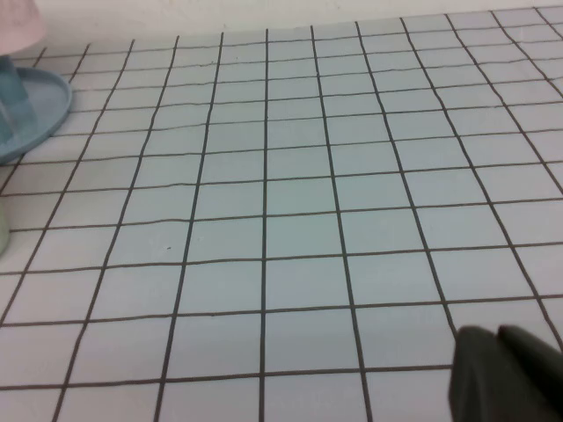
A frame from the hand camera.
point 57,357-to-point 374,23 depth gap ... 27.7 cm
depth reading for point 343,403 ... 23.8 cm
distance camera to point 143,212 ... 34.2 cm
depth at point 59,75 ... 47.0 cm
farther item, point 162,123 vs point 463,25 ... point 463,25
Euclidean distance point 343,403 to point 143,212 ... 17.7 cm
